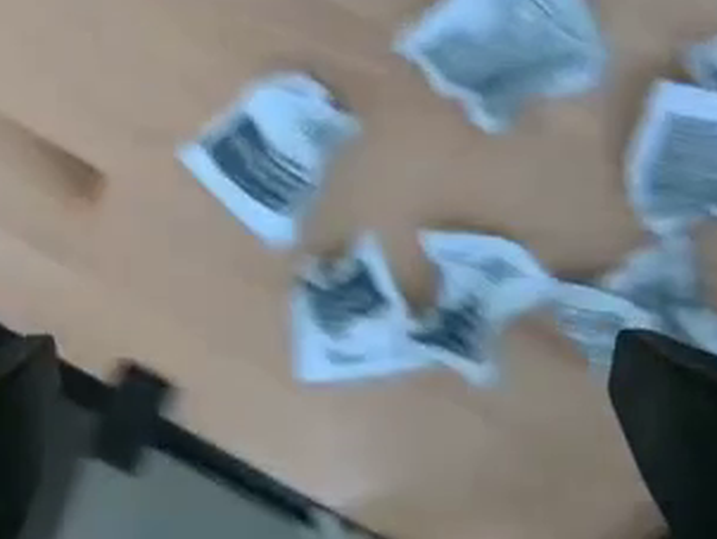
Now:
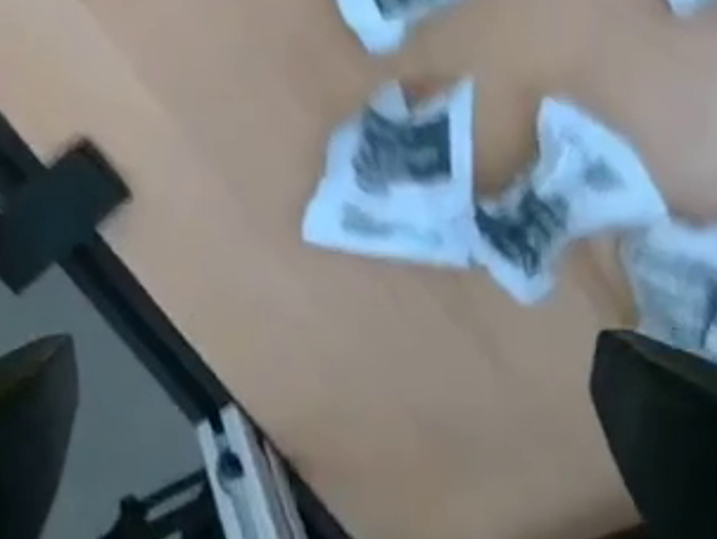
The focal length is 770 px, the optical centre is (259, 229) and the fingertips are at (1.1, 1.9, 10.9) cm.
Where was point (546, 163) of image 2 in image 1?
[442, 282]
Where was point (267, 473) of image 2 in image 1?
out of view
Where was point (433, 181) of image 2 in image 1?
[377, 312]
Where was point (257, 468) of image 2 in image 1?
out of view
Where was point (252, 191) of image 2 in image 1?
[257, 358]
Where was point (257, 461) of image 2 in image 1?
out of view
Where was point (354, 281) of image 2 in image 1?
[357, 398]
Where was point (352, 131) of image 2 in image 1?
[300, 298]
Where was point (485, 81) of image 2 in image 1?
[380, 230]
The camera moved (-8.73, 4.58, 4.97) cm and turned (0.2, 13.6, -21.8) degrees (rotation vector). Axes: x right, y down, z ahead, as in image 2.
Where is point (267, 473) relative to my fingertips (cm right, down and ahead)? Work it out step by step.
Match in image 1: out of view, so can't triangulate
Depth by eye: about 26.5 cm
Right of the camera = (x - centre x) * depth / focal length = (267 - 259) * 26.5 / 770 = 0.3 cm
Down from the camera = (y - centre y) * depth / focal length = (473 - 229) * 26.5 / 770 = 8.4 cm
Offset = (right, down, depth) - fingertips = (0.3, 8.4, 26.5) - (1.1, 1.9, 10.9) = (-0.8, 6.5, 15.6) cm
Would the fingertips close on that exact spot? no
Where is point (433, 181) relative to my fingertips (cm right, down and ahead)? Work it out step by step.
Match in image 1: (377, 312)
Lens distortion: small
Corrected for the turn = (377, 312) rotated by (-0.2, -13.6, 21.8) degrees = (158, 318)
Shift in x = 158 - 433 = -275 px
Pixels from centre = 158 - 259 = -101 px
Depth = (focal length * move right - pixels from centre * move ahead) / shift = (770 * (-8.73) - (-101) * 4.97) / (-275) = (-6722.1 - (-501.97)) / (-275) = -6220.13 / (-275) = 22.6 cm
Right of the camera = (x - centre x) * depth / focal length = (433 - 259) * 22.6 / 770 = 5.1 cm
Down from the camera = (y - centre y) * depth / focal length = (181 - 229) * 22.6 / 770 = -1.4 cm
Offset = (right, down, depth) - fingertips = (5.1, -1.4, 22.6) - (1.1, 1.9, 10.9) = (4.0, -3.3, 11.7) cm
Would the fingertips close on that exact spot? no
